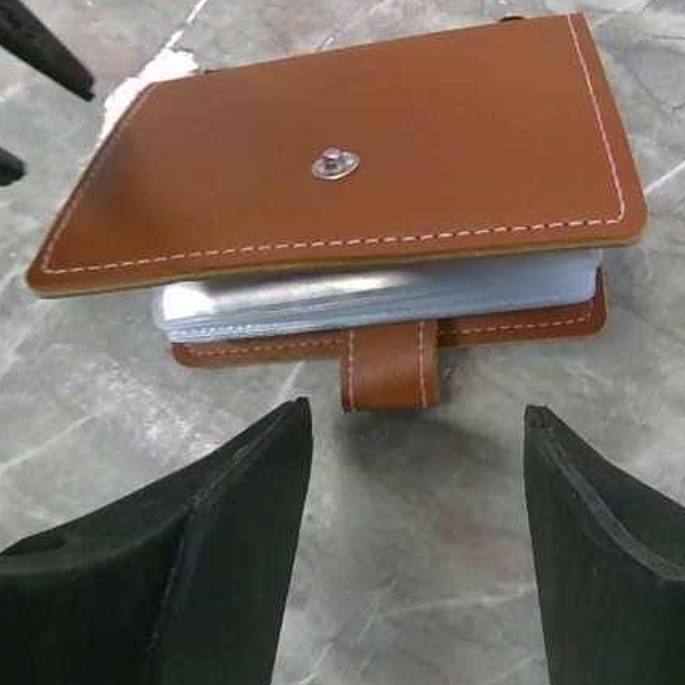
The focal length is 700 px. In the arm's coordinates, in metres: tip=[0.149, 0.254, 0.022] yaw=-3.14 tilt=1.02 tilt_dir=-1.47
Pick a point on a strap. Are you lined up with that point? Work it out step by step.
Strap: at (386, 349)
Going straight down, the gripper lands at: (425, 422)
Offset right in the picture ≈ -0.006 m
Offset up in the picture ≈ 0.015 m
Picture right, in the arm's axes = (cos(yaw), sin(yaw)) = (cos(-3.14), sin(-3.14)) = (-1.000, -0.002)
Picture up, in the arm's axes = (-sin(yaw), cos(yaw)) = (0.002, -1.000)
Move = offset right × picture right + offset up × picture up = -0.006 × (-1.000, -0.002) + 0.015 × (0.002, -1.000) = (0.006, -0.015) m
New position = tip + move = (0.149, 0.254) + (0.006, -0.015) = (0.155, 0.239) m
Distance to move = √(0.006² + (-0.015)²) = 0.016 m
Lined up (within 0.02 m)? 0.016 < 0.02, so yes
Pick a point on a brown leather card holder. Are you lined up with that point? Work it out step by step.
Brown leather card holder: at (415, 149)
Going straight down, the gripper lands at: (425, 422)
Offset right in the picture ≈ 0.006 m
Offset up in the picture ≈ 0.049 m
Picture right, in the arm's axes = (cos(yaw), sin(yaw)) = (cos(-3.14), sin(-3.14)) = (-1.000, -0.002)
Picture up, in the arm's axes = (-sin(yaw), cos(yaw)) = (0.002, -1.000)
Move = offset right × picture right + offset up × picture up = 0.006 × (-1.000, -0.002) + 0.049 × (0.002, -1.000) = (-0.006, -0.049) m
New position = tip + move = (0.149, 0.254) + (-0.006, -0.049) = (0.143, 0.205) m
Distance to move = √((-0.006)² + (-0.049)²) = 0.049 m
Lined up (within 0.02 m)? 0.049 ≥ 0.02, so no
